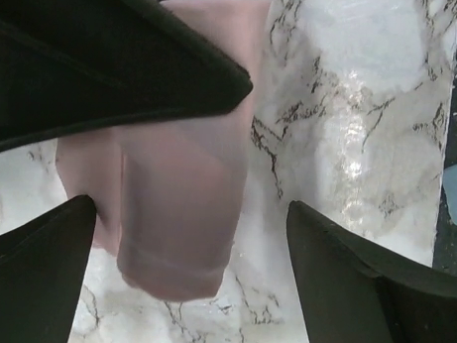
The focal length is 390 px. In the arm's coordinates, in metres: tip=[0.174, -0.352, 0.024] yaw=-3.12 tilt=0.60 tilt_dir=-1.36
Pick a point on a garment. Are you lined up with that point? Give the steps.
Garment: pixel (165, 182)
Spot straight below the gripper: (185, 211)
Error right in the image ≈ -0.004 m
Error up in the image ≈ 0.016 m
Image right, in the arm's axes = (cos(yaw), sin(yaw)) = (cos(-3.12), sin(-3.12)) = (-1.000, -0.022)
Image up, in the arm's axes = (-sin(yaw), cos(yaw)) = (0.022, -1.000)
Move = error right × image right + error up × image up = -0.004 × (-1.000, -0.022) + 0.016 × (0.022, -1.000) = (0.004, -0.016) m
New position = tip + move = (0.174, -0.352) + (0.004, -0.016) = (0.178, -0.368) m
Distance to move = √(0.004² + (-0.016)²) = 0.016 m
Lined up (within 0.02 m)? 0.016 < 0.02, so yes
